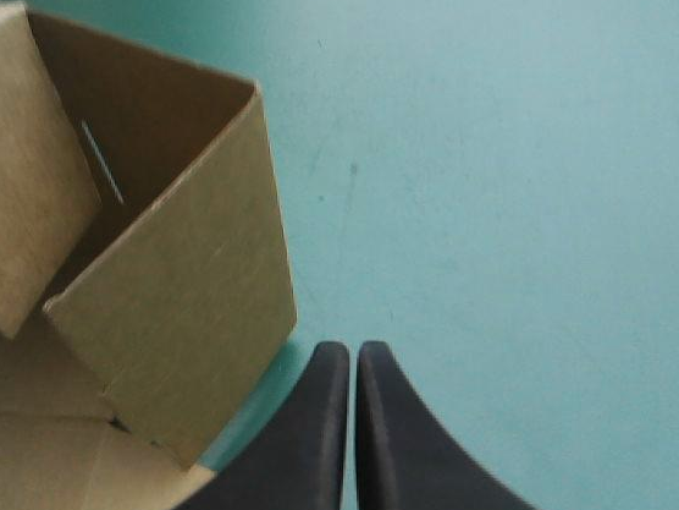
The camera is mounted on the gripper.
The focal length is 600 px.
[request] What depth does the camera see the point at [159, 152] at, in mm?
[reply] 285
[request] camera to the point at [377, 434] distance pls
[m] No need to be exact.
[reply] 0.09
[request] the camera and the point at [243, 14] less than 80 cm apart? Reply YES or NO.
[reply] YES
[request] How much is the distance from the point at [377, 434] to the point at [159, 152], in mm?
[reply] 231
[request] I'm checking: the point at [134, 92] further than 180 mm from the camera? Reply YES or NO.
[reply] YES
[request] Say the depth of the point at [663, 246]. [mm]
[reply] 422
